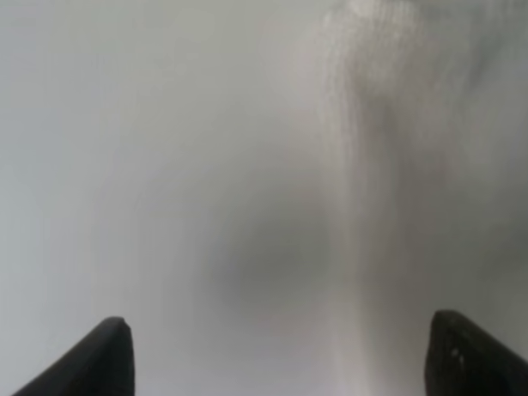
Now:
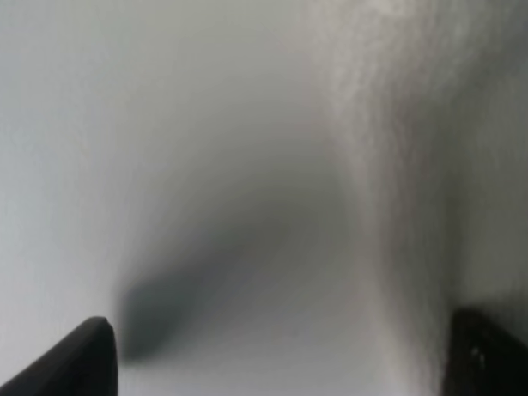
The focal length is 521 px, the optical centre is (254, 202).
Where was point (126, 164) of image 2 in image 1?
[165, 122]
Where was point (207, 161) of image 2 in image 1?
[227, 131]
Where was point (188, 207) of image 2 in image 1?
[206, 164]
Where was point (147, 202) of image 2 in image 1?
[175, 154]
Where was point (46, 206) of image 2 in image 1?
[95, 144]
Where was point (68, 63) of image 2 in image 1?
[138, 39]
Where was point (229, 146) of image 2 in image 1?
[245, 122]
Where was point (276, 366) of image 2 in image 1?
[250, 302]
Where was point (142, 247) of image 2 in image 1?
[163, 190]
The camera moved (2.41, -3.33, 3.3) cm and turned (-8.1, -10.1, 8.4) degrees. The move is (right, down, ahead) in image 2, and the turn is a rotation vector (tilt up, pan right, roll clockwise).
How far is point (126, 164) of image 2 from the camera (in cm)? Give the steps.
Match in image 1: (165, 122)
Lens distortion: small
Without the rotation = (165, 122) rotated by (8.1, 10.1, -8.4) degrees = (240, 54)
Disparity in x = 240 − 126 = 114 px
Pixels from centre = 240 − 254 = -14 px
Depth = (focal length × move right − pixels from centre × move ahead) ÷ disparity = (521 × 2.41 − (-14) × 3.3) ÷ 114 = (1255.61 − (-46.2)) ÷ 114 = 1301.81 ÷ 114 = 11.4 cm
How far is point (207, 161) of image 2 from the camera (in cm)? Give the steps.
Match in image 1: (227, 131)
Lens distortion: small
Without the rotation = (227, 131) rotated by (8.1, 10.1, -8.4) degrees = (304, 52)
Disparity in y = 52 − 161 = -109 px
Pixels from centre = 52 − 202 = -150 px
Depth = (focal length × move down − pixels from centre × move ahead) ÷ disparity = (521 × (-3.33) − (-150) × 3.3) ÷ (-109) = (-1734.93 − (-495)) ÷ (-109) = -1239.93 ÷ (-109) = 11.4 cm
